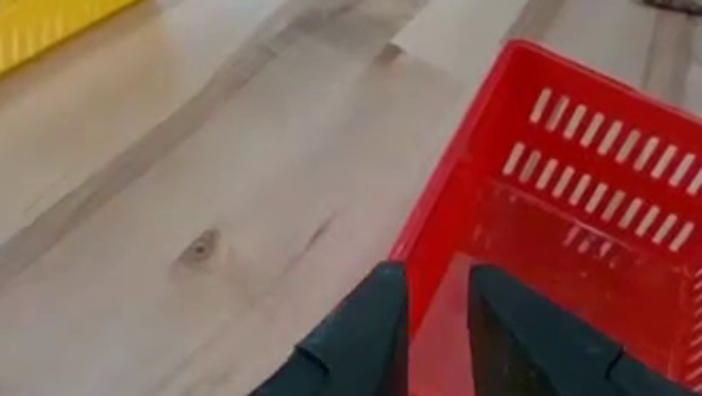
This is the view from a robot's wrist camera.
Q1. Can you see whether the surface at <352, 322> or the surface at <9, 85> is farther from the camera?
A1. the surface at <9, 85>

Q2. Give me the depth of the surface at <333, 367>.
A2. approx. 7.1 centimeters

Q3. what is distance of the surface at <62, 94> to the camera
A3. approx. 25.9 centimeters

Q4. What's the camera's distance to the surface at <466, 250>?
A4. approx. 24.2 centimeters

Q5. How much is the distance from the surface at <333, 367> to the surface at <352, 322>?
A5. approx. 1.2 centimeters

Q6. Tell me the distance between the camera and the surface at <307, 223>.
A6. approx. 24.2 centimeters

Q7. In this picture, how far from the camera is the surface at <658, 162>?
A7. approx. 24.5 centimeters

